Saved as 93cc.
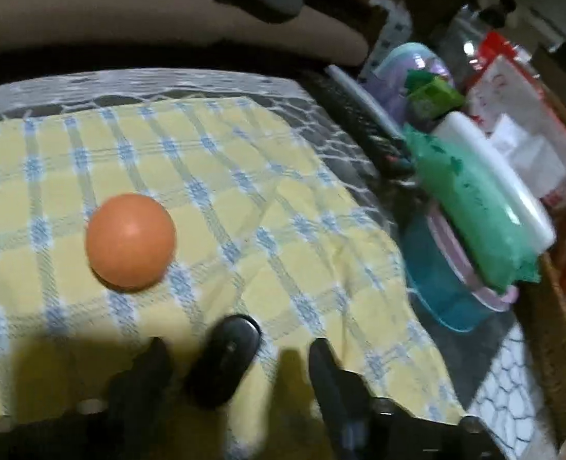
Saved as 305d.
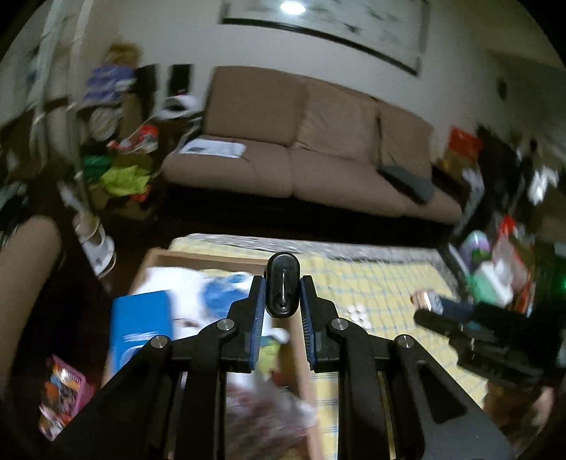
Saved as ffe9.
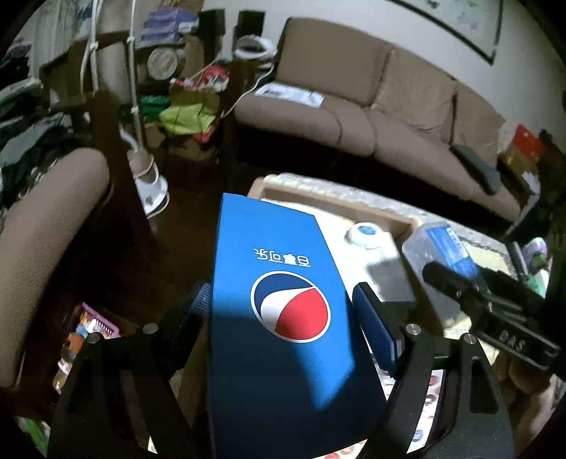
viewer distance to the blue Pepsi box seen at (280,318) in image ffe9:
89 mm.
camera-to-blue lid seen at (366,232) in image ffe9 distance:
253 mm.
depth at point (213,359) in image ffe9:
65 mm.
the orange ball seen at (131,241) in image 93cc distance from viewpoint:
104 mm.
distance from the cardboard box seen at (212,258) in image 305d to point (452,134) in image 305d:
2422 mm.
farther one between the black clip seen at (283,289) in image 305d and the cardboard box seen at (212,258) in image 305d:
The cardboard box.
